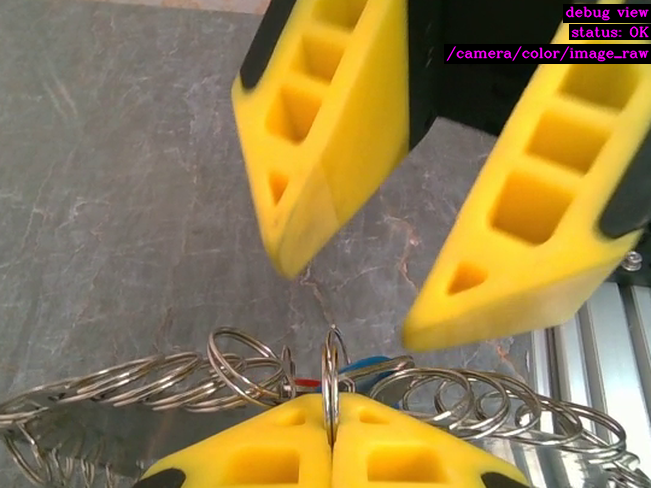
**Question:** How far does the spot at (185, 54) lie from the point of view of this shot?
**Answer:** 51.9 centimeters

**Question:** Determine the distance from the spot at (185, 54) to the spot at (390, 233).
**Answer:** 33.4 centimeters

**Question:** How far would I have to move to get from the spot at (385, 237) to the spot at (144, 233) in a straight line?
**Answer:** 17.4 centimeters

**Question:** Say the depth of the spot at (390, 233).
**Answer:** 34.2 centimeters

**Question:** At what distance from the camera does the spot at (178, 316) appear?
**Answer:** 29.9 centimeters

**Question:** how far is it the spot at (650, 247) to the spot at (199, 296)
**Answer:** 30.4 centimeters

